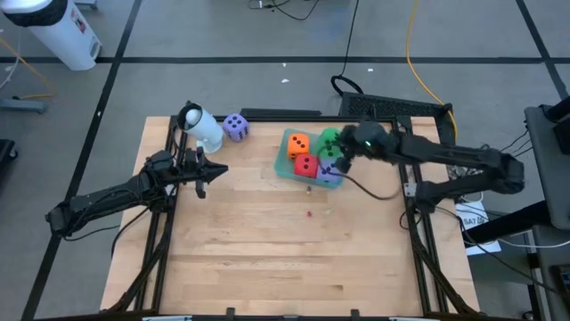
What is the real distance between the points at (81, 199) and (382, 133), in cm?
82.9
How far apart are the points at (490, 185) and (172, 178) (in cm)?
88.2
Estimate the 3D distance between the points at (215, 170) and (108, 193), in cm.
30.9
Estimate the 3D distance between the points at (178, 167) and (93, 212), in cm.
27.5
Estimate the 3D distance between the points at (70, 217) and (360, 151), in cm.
82.1
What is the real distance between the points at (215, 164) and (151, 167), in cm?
19.0
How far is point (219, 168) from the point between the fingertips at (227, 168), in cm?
2.6
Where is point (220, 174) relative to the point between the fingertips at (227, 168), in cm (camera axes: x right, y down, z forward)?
-2.2, 2.0, -0.7
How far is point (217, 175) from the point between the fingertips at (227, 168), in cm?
3.8
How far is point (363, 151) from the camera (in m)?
0.782
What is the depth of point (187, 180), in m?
0.888
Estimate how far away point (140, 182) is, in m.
0.850
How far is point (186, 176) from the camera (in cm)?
87.8
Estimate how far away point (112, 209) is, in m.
0.861
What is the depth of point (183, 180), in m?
0.885
